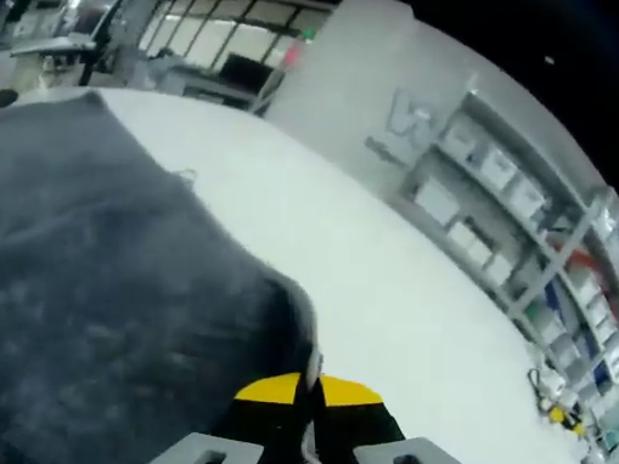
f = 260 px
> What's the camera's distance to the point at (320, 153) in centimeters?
271 cm
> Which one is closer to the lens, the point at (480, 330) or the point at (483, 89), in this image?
the point at (480, 330)
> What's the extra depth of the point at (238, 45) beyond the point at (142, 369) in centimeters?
308 cm
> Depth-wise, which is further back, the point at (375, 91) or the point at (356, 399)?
the point at (375, 91)
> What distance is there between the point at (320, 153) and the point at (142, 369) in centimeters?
277 cm
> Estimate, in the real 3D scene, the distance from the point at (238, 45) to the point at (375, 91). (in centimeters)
247 cm
